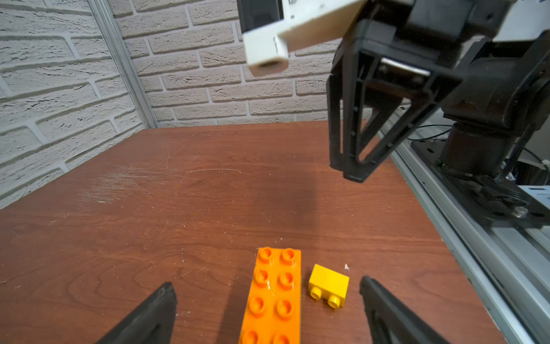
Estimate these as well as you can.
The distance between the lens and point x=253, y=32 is 4.6 inches.
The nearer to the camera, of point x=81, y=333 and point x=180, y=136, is point x=81, y=333.
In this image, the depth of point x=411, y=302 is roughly 6.5 inches.
